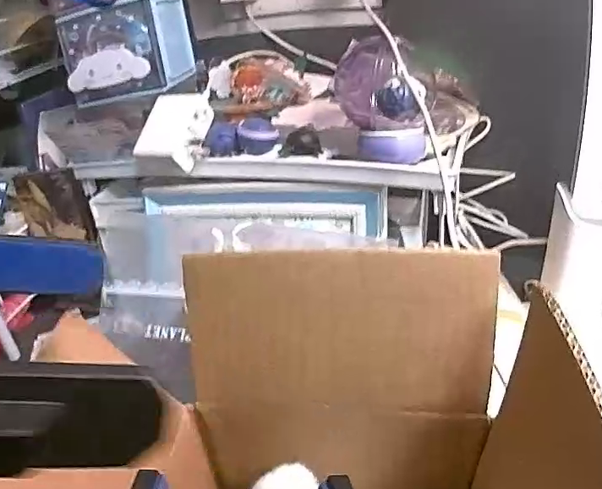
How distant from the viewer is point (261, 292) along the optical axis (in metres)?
0.213

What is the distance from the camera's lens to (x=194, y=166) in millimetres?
398

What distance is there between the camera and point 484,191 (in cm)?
50.9

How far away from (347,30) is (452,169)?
23.1 centimetres

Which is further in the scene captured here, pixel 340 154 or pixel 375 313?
pixel 340 154

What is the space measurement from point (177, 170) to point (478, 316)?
27.2 cm

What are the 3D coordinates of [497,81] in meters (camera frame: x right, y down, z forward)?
(0.189, -0.162, 0.461)

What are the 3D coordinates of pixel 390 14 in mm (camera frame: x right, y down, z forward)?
(89, -224, 465)

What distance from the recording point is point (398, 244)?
1.188 feet

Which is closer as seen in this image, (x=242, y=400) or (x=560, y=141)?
(x=242, y=400)

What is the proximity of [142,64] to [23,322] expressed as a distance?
0.305m

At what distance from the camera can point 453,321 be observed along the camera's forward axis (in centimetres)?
20.1

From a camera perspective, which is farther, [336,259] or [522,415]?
[336,259]

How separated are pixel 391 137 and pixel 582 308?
190mm

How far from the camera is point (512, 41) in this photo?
1.438 feet

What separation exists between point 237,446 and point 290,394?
4.2 centimetres

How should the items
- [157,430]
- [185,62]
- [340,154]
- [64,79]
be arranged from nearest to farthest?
[157,430] < [340,154] < [185,62] < [64,79]

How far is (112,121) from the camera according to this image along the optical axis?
0.404m

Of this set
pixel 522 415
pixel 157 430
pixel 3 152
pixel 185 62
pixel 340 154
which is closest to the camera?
pixel 157 430

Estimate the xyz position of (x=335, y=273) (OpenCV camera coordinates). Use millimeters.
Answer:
(14, 11, 208)

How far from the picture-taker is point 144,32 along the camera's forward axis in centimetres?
39.4

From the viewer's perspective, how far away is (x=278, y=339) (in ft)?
0.707

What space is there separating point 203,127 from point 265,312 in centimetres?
22.7
